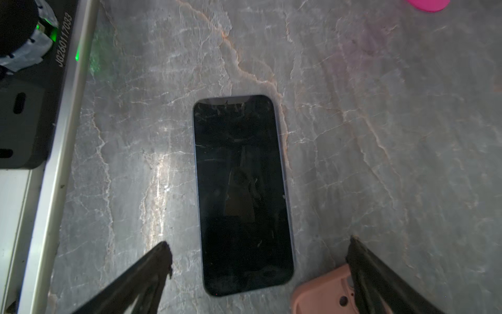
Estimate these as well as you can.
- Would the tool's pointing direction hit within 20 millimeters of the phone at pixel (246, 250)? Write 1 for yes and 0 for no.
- 0
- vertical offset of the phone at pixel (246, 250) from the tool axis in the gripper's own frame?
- down by 4.4 centimeters
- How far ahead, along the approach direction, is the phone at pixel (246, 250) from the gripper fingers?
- roughly 3.2 centimeters
